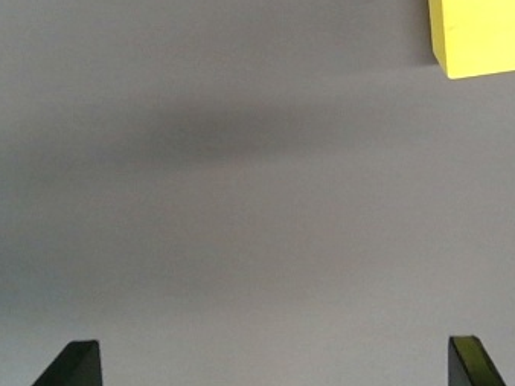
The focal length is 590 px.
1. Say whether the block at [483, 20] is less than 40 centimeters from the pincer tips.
yes
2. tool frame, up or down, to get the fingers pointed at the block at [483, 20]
up
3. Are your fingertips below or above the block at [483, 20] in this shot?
below
